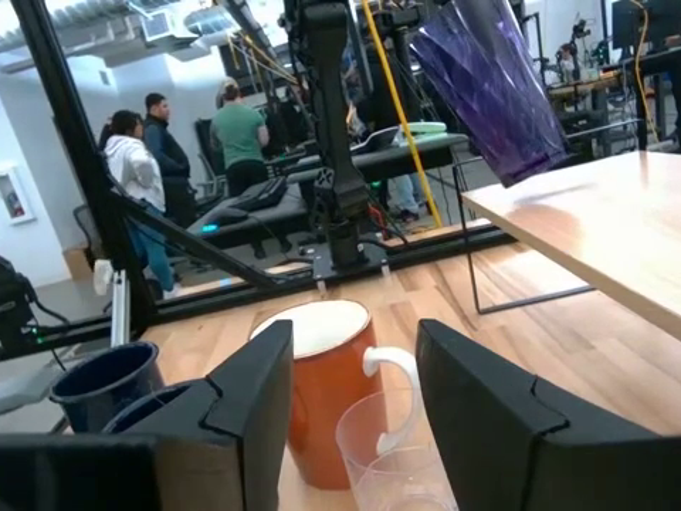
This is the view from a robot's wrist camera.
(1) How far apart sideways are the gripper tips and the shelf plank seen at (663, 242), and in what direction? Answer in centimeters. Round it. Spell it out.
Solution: Twenty centimetres to the right
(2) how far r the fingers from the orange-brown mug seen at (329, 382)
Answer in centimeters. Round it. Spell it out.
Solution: Twenty centimetres
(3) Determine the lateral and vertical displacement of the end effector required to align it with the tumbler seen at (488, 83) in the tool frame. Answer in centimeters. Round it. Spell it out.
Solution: Fourteen centimetres to the right, six centimetres up
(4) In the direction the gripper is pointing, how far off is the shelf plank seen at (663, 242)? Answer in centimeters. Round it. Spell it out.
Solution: Seventeen centimetres
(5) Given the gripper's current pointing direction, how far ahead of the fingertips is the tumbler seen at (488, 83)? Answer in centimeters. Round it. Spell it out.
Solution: Thirty-five centimetres
